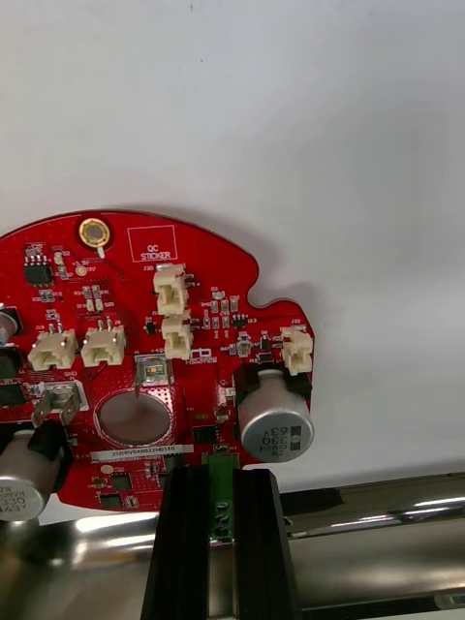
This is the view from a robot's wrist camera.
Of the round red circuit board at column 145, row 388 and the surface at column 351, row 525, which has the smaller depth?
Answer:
round red circuit board at column 145, row 388
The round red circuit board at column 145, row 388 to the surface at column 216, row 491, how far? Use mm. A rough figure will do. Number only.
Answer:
32
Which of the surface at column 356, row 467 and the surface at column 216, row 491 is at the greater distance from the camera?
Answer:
surface at column 356, row 467
